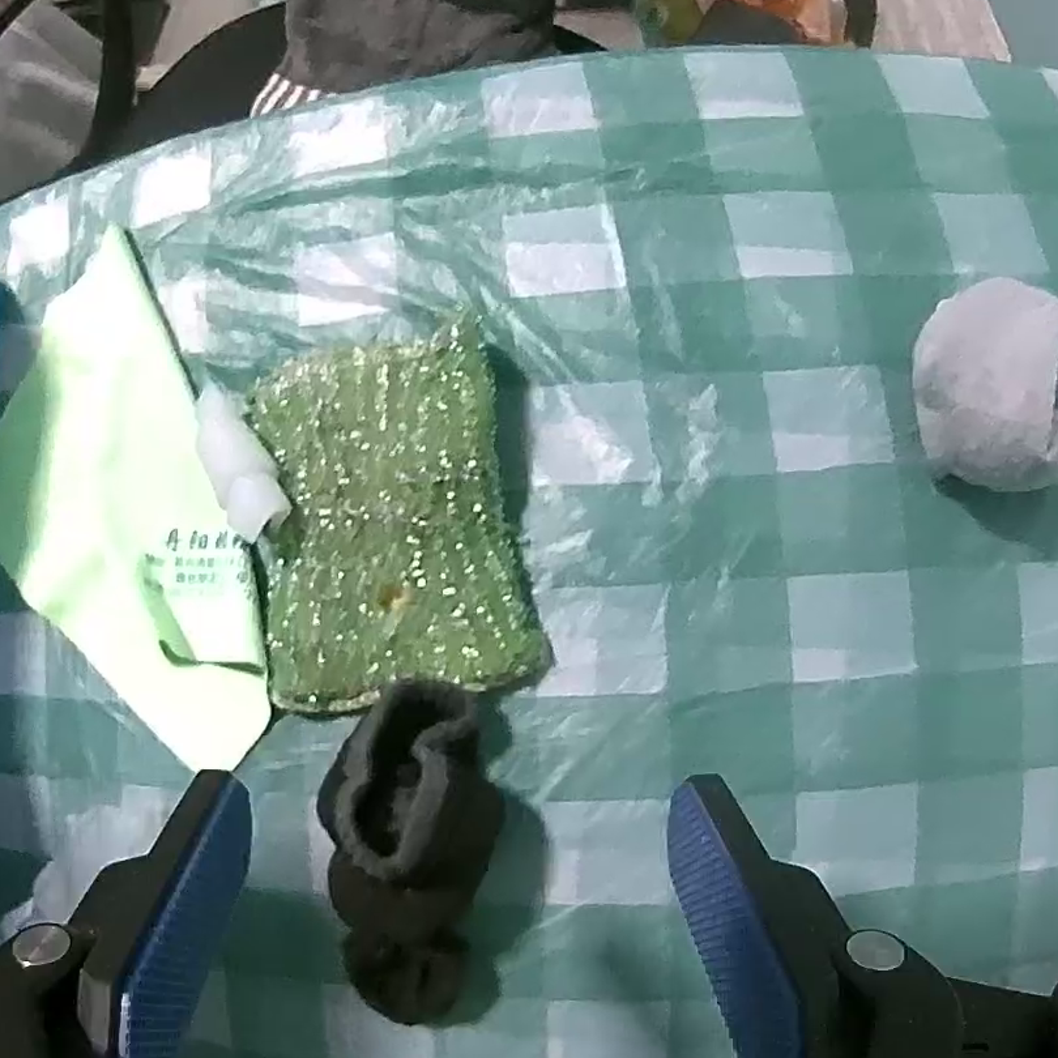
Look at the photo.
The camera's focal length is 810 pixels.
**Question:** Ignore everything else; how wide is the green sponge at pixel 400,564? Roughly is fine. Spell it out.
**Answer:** Seven centimetres

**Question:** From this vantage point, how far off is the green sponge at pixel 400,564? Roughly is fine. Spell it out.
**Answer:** Twenty-two centimetres

